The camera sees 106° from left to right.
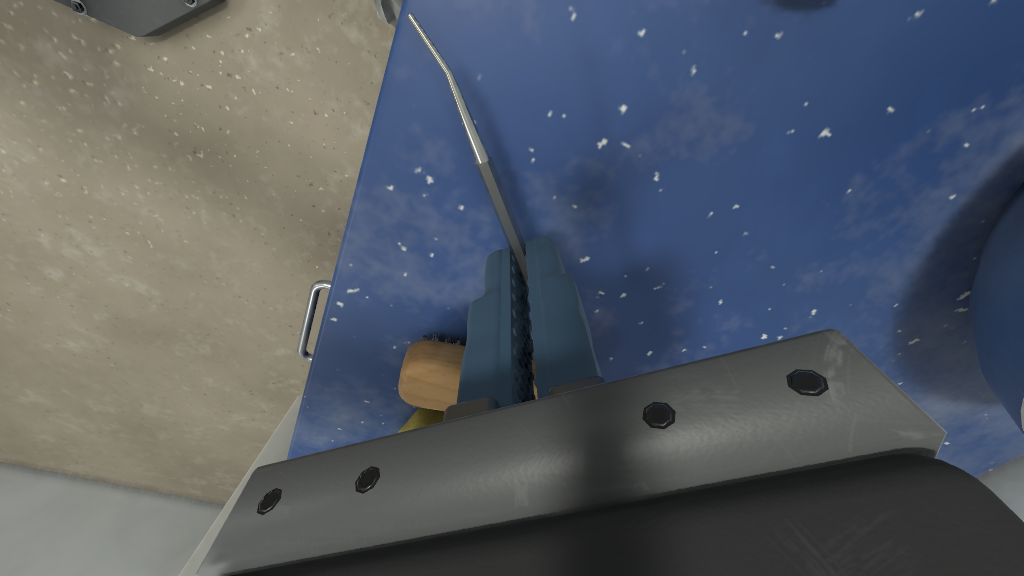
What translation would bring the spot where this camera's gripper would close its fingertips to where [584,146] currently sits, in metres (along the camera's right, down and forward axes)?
(0.026, -0.051, 0.013)

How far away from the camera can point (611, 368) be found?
9.59 inches

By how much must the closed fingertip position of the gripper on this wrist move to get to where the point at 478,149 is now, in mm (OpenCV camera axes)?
(-16, -35, -30)

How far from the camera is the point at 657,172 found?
0.571 feet

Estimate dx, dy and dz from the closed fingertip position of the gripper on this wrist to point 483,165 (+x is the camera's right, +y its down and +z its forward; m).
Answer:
(-0.015, -0.030, -0.028)

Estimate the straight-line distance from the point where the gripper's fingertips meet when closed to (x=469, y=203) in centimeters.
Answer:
4.8

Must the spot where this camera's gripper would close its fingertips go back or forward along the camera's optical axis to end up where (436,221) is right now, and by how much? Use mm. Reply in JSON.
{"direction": "forward", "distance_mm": 32}

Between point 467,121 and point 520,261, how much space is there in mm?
52

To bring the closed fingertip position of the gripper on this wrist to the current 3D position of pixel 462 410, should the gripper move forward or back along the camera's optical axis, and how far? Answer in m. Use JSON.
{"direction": "back", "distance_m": 0.068}

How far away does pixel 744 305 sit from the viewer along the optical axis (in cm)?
21.7

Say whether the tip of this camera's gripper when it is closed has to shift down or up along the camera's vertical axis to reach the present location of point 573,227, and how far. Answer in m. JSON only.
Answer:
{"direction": "up", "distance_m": 0.020}

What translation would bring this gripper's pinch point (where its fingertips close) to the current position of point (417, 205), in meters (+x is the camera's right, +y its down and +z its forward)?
(-0.049, -0.029, 0.027)

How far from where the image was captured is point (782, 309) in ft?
0.717

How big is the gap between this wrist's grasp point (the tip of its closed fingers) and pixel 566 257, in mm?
50

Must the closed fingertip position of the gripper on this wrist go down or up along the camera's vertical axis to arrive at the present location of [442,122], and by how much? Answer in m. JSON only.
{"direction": "up", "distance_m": 0.059}

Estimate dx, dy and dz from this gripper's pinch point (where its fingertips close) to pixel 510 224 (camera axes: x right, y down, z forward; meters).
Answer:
(-0.006, -0.013, -0.016)

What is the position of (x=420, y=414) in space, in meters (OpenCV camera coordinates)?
(-0.059, 0.082, 0.255)

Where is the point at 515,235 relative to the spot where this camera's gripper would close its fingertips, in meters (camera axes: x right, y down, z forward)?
(-0.004, -0.010, -0.013)
